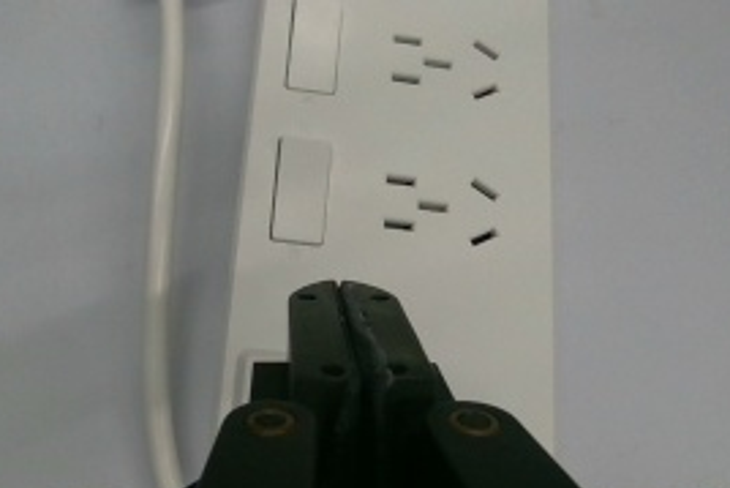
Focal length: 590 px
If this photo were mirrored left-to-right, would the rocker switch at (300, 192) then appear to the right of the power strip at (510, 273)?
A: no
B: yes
B
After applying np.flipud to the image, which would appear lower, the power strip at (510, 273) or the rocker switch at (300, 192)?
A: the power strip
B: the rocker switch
B
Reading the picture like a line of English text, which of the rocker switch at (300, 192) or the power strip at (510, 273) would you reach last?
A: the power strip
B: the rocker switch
A
